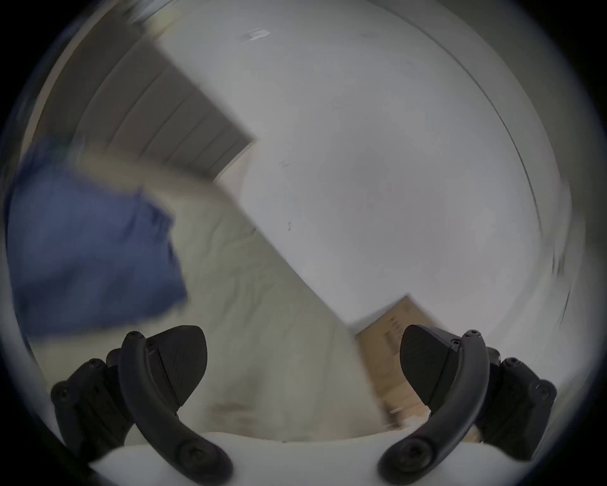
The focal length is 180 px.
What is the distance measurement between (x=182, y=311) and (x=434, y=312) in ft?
5.396

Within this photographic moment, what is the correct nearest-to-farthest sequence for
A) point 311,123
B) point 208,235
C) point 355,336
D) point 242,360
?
point 242,360, point 208,235, point 311,123, point 355,336

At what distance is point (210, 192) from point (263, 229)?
41.1cm

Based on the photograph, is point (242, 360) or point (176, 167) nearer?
point (242, 360)

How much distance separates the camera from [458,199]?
1001mm

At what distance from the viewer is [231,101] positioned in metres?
0.985

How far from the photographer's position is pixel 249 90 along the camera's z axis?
3.165 feet

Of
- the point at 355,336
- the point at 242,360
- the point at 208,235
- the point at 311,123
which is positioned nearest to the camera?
the point at 242,360

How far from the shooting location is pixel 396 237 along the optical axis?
3.568 feet

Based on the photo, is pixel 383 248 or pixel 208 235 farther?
pixel 383 248

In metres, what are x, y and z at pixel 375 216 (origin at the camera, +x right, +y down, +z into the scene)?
(0.451, -0.173, 1.076)

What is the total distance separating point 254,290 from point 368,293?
0.847m

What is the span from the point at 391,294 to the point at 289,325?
866mm

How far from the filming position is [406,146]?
97.3cm

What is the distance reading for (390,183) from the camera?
1030 mm

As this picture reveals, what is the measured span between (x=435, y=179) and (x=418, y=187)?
0.171 meters

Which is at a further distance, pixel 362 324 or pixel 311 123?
pixel 362 324

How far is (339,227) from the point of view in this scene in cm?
110.3

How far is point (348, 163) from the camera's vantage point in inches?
40.50

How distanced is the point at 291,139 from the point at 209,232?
79.4 centimetres

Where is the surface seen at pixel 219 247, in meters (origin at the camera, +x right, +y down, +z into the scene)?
(-0.310, 0.014, 0.619)

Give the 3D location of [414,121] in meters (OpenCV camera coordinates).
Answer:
(0.791, -0.878, 0.927)

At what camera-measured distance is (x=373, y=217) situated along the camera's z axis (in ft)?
3.537
